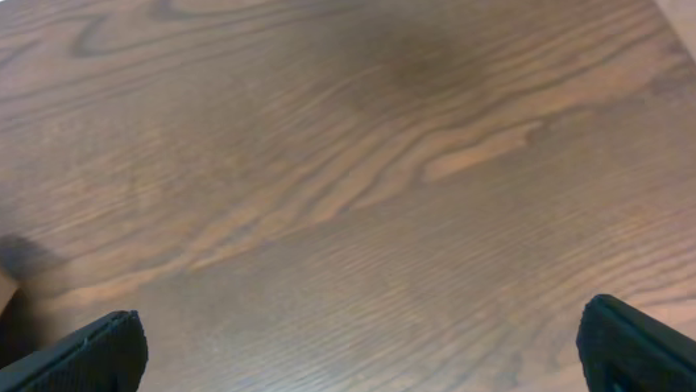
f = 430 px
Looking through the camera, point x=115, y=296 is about 38 cm away.
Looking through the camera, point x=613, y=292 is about 35 cm away.
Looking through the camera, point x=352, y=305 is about 36 cm away.
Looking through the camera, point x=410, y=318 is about 36 cm away.
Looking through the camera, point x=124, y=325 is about 9 cm away.
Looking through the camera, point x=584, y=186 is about 37 cm away.
